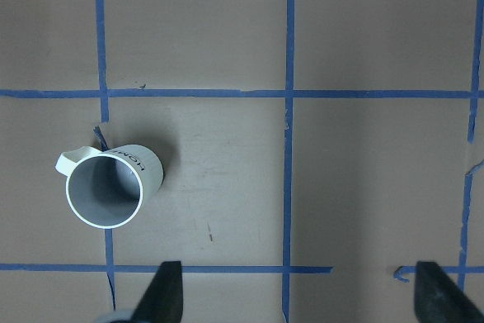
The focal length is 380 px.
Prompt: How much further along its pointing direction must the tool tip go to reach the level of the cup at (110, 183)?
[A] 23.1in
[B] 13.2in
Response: B

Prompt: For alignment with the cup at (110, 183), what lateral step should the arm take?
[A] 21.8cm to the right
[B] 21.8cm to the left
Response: B

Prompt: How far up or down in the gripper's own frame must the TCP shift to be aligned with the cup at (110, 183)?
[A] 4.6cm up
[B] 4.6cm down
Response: B

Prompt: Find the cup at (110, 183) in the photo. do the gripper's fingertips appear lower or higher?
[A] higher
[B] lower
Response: B

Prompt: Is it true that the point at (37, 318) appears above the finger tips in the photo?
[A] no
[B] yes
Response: A

